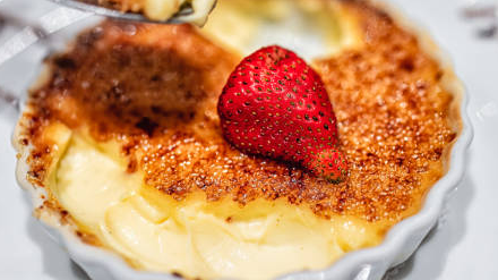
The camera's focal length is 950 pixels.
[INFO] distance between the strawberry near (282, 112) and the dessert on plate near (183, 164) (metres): 0.031
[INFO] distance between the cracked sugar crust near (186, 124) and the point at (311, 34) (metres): 0.055
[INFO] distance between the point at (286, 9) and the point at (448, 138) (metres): 0.072
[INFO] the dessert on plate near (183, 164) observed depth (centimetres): 23.3
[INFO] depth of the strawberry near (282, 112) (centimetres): 21.8
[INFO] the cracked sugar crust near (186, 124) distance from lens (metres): 0.242
